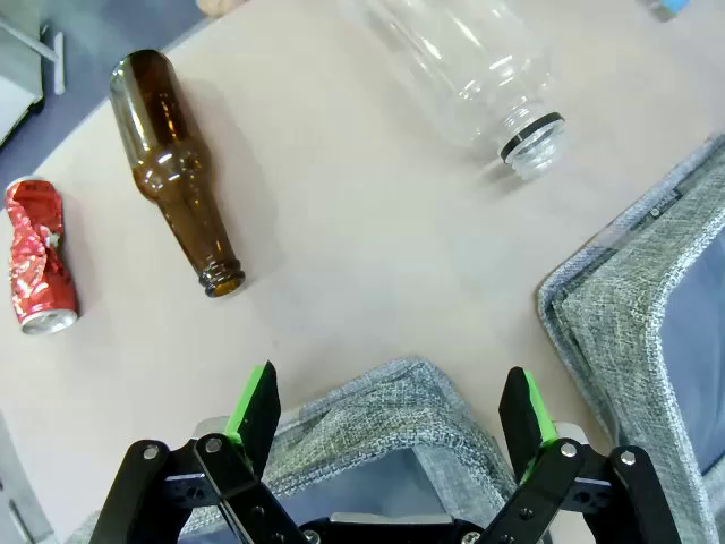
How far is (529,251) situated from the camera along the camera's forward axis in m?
0.232

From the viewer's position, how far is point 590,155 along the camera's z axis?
0.755 ft

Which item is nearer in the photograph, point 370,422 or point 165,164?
point 370,422

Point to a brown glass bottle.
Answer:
(181,188)

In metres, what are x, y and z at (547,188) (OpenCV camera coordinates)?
(0.115, -0.055, 0.233)

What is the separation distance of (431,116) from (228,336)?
0.634 ft

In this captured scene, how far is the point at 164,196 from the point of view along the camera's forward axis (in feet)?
0.739

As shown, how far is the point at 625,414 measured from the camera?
147 mm

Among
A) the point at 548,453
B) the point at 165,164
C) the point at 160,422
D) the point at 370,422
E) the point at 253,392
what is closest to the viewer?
the point at 548,453

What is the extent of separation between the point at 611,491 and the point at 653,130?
25.4 cm

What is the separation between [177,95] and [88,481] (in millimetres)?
319

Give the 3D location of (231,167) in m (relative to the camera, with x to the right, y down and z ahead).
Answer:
(-0.090, -0.076, 0.266)

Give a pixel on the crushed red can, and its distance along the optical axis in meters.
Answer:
[40, 260], 0.245 meters

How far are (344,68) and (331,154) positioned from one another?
67 mm

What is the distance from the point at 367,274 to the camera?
0.245 m

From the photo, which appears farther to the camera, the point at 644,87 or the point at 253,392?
the point at 644,87

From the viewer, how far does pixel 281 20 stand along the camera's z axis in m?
0.272

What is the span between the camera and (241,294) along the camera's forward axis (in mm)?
256

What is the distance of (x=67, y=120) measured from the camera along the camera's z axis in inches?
43.99
